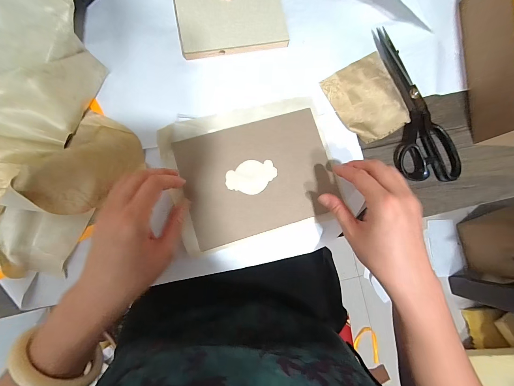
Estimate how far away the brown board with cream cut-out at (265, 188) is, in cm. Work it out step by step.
Endpoints: (184, 196), (327, 157)
Real span ≈ 20.3 cm
Span in the image = √((327 − 184)² + (196 − 157)²) = 148 px
Focal length ≈ 250 px
Depth = focal length × real span ÷ span in the image = 250 × 20.3 ÷ 148 = 34.3 cm
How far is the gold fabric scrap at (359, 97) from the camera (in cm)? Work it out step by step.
Endpoints: (346, 66), (387, 136)
Real span ≈ 11.8 cm
Span in the image = √((387 − 346)² + (136 − 66)²) = 81 px
Depth = focal length × real span ÷ span in the image = 250 × 11.8 ÷ 81 = 36.4 cm
